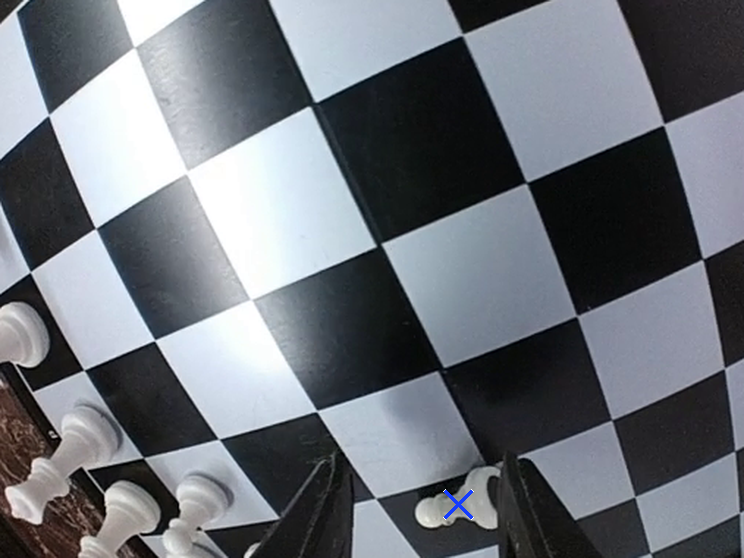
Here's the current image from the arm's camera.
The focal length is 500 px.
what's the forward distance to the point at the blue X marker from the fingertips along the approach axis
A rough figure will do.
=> 13 mm ahead.
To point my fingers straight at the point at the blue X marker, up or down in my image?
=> Should be down.
